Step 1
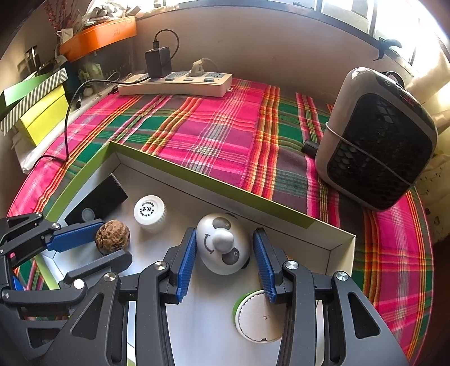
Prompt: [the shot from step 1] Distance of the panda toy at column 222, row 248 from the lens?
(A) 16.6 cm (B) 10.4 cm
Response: B

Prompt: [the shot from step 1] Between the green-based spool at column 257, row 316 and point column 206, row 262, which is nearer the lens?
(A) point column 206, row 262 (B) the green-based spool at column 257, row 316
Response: B

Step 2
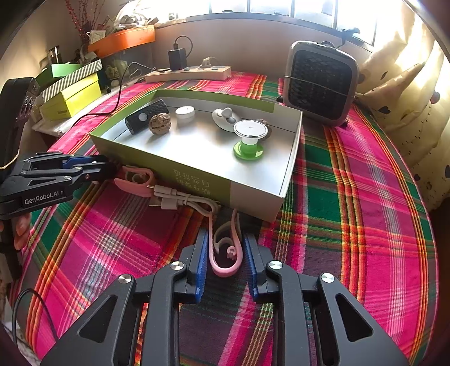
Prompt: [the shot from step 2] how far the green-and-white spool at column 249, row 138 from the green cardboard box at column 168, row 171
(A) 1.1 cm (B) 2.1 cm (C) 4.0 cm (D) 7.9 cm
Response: D

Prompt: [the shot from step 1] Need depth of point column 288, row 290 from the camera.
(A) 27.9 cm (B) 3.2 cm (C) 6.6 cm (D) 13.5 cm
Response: C

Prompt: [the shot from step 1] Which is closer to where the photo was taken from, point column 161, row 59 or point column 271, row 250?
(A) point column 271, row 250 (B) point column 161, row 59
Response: A

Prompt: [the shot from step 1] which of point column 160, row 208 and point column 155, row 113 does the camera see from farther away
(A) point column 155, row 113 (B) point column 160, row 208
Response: A

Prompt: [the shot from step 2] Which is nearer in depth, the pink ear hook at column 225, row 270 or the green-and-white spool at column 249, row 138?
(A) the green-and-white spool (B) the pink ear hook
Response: B

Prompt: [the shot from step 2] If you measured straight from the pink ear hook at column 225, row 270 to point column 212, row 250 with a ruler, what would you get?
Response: 1.6 cm

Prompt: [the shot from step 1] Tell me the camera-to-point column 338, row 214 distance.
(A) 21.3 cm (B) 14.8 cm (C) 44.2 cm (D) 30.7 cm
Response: B

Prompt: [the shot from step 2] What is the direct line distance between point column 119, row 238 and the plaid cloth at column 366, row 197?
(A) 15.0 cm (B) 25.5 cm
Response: B

